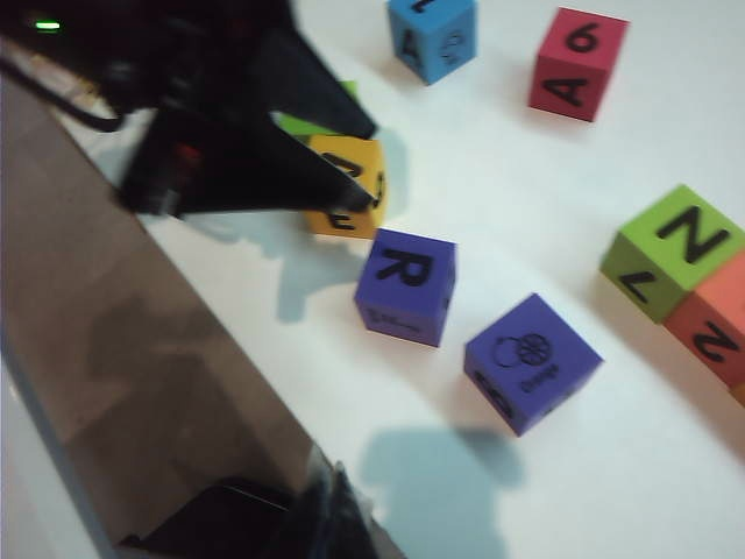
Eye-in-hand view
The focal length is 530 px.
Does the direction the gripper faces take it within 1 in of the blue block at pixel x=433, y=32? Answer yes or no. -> No.
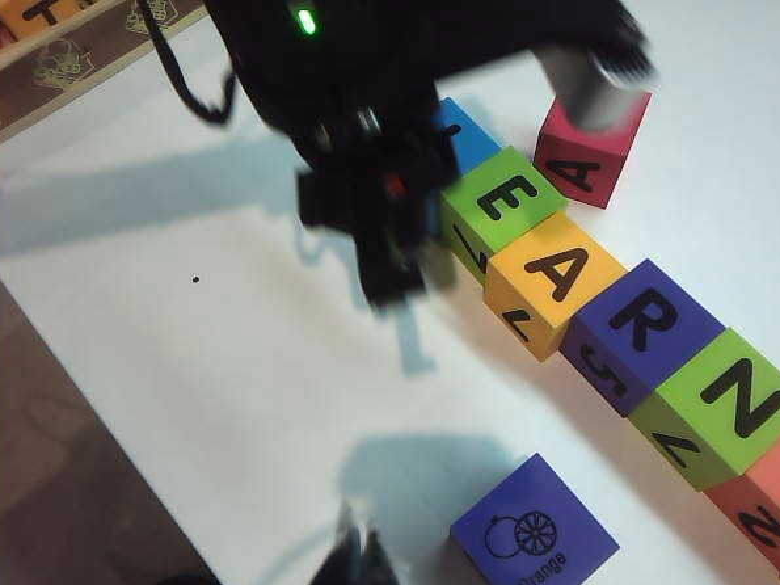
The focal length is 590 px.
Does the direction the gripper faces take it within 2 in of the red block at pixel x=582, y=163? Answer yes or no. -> No.
